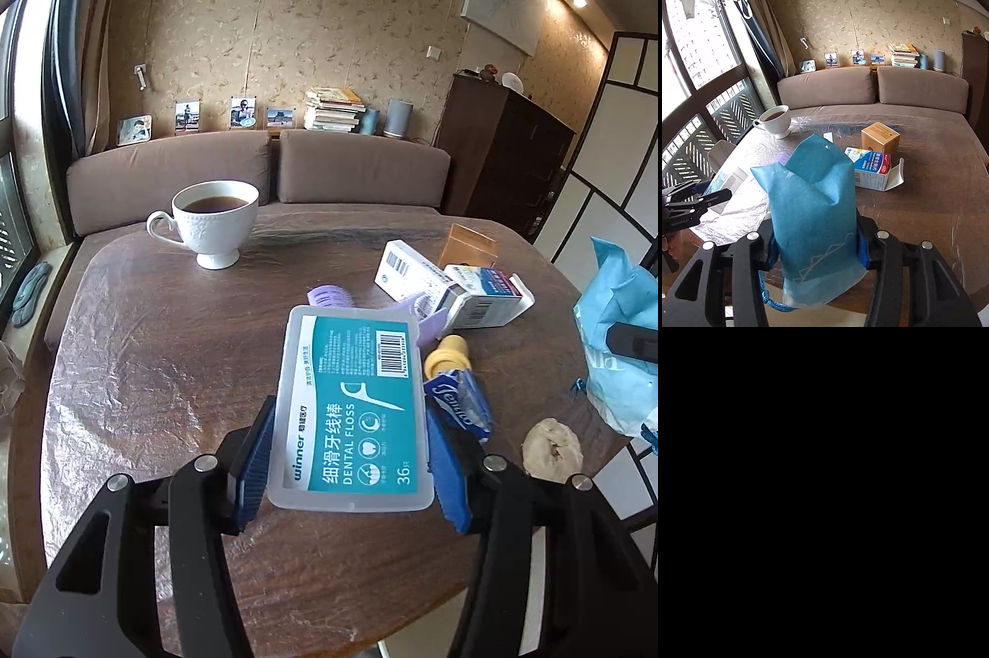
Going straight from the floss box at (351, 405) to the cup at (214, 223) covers 208 mm.
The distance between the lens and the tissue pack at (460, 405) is 191 mm.
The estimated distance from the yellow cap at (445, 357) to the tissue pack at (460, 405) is 41 mm.
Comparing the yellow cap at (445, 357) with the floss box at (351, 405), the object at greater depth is the yellow cap.
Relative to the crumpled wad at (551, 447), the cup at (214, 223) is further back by 63 mm.
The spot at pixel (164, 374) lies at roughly 207 mm from the camera.
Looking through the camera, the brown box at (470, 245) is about 292 mm away.
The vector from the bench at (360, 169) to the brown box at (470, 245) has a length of 1240 mm.
